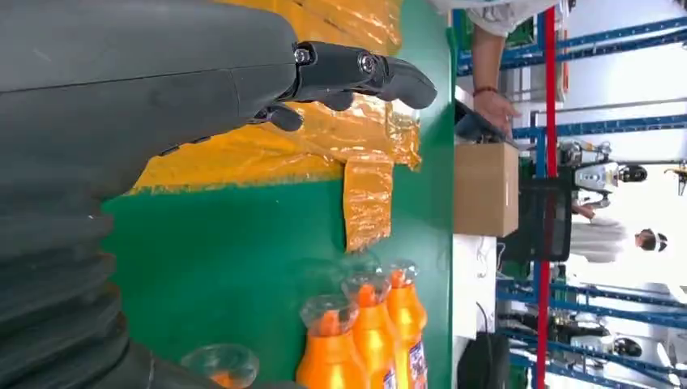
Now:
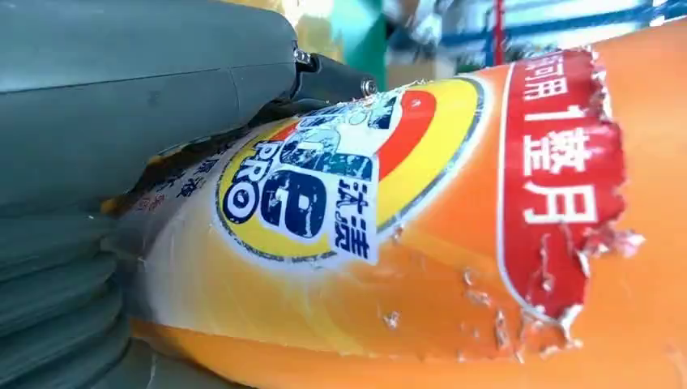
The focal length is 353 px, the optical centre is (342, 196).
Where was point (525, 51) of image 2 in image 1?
[573, 151]
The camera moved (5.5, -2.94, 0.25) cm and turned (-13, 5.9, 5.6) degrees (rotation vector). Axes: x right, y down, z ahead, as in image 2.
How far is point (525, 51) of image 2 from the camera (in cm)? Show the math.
In image 1: (573, 151)
Lens distortion: small
With the camera's turn undone = (573, 151) rotated by (13, -5.9, -5.6) degrees = (527, 50)
Shift in x = 527 - 525 = 2 px, too small to triangulate
Depth by eye: about 331.1 cm
